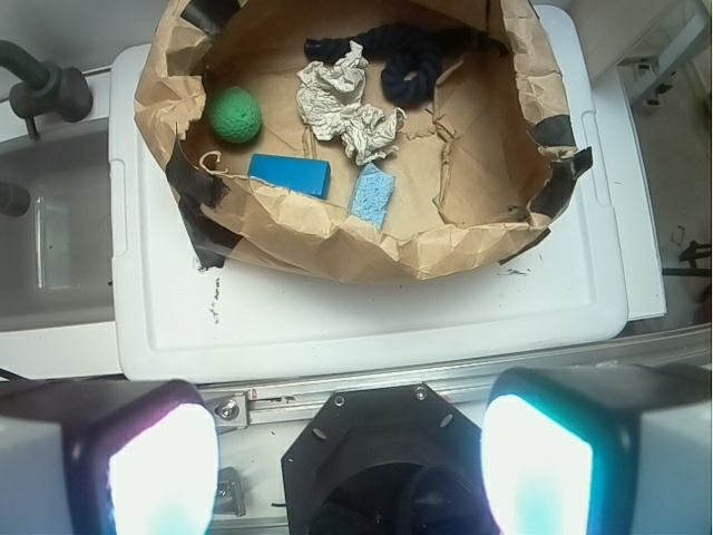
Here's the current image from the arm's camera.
Relative to the camera, pixel <457, 161> sits at a depth of 28.4 cm.
Relative to the camera, pixel <323, 17> sits at a depth of 27.7 cm.
Relative to the camera, the blue block at <289, 174> sits at a depth of 27.4 cm.
